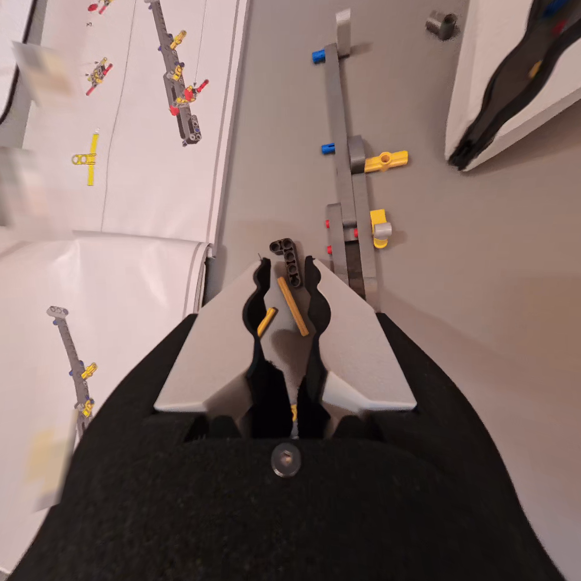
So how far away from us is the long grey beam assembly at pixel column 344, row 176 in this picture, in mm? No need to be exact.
Looks like 145 mm.
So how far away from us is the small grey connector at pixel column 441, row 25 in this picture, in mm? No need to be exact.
Looks like 139 mm.
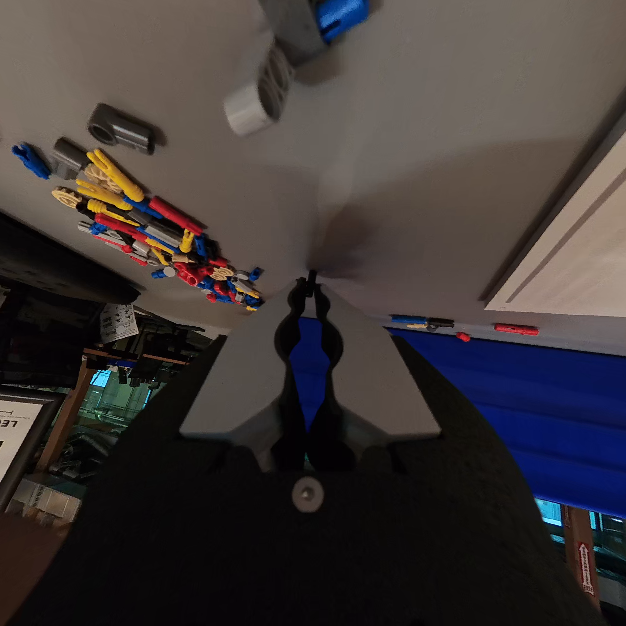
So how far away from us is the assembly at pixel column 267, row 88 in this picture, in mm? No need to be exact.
Looks like 48 mm.
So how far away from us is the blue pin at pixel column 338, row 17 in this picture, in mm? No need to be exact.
Looks like 46 mm.
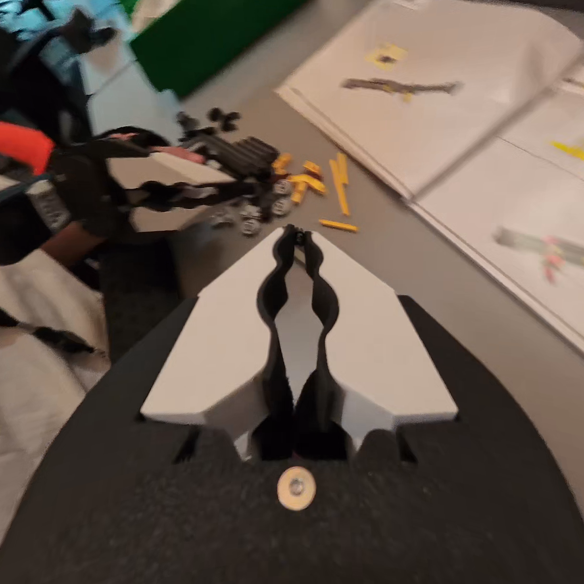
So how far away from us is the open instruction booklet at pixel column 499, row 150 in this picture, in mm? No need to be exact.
Looks like 257 mm.
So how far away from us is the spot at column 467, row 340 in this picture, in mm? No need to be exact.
Looks like 234 mm.
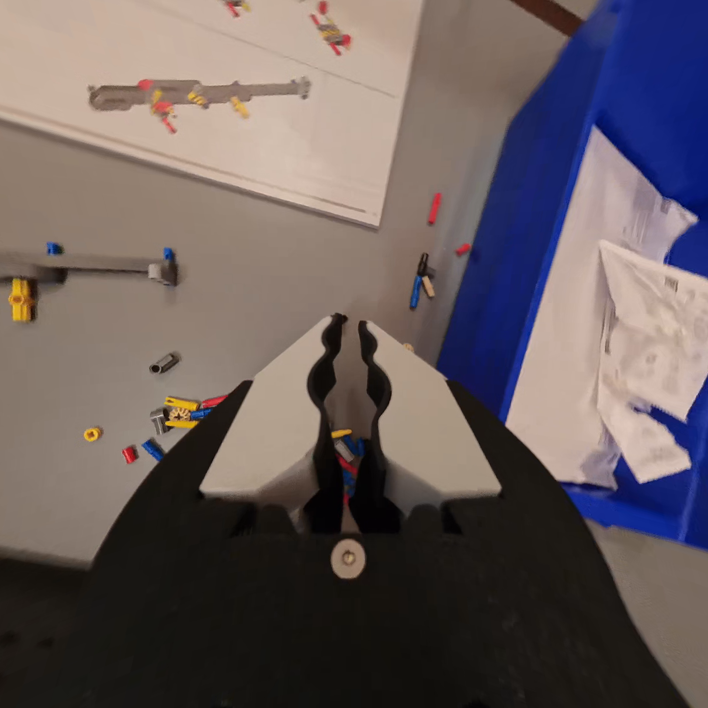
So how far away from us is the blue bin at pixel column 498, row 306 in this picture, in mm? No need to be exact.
Looks like 164 mm.
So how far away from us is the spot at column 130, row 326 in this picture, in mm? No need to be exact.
Looks like 193 mm.
